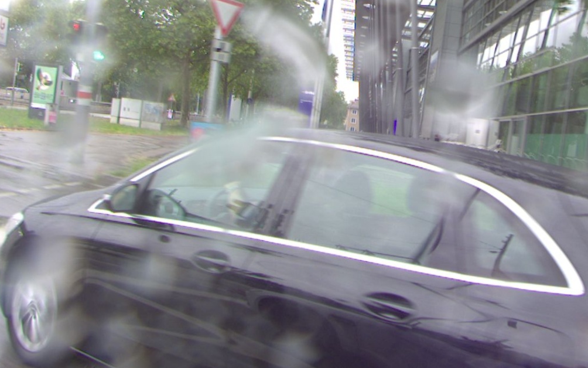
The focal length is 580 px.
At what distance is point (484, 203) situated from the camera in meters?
2.10

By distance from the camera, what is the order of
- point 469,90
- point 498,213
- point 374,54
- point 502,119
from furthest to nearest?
1. point 374,54
2. point 469,90
3. point 502,119
4. point 498,213

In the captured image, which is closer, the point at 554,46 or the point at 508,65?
the point at 554,46

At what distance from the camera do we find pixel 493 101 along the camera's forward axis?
3458 cm

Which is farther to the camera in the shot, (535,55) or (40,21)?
(40,21)

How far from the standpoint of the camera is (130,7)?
37.7 m

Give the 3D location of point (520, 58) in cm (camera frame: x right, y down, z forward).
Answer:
(1209, -644, 2918)

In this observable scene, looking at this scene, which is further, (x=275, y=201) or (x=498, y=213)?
(x=275, y=201)

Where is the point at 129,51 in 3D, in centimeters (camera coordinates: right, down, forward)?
(-976, -784, 3723)

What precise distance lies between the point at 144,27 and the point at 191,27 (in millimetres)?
3342

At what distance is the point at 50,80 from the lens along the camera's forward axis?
2655cm

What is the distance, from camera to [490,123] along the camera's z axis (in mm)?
34719

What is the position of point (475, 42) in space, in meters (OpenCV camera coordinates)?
(13.73, -10.30, 41.70)

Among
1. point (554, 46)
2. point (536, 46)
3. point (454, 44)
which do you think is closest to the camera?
point (554, 46)

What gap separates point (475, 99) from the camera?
1561 inches

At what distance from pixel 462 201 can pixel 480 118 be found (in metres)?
35.1

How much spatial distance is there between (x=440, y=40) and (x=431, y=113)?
6356 mm

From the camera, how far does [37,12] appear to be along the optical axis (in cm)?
6883

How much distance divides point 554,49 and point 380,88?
1247 inches

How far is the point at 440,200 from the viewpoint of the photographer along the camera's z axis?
198 cm

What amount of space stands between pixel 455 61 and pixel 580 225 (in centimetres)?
5012

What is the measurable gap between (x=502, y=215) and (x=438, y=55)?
50.1 meters

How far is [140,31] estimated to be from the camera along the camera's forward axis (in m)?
36.0
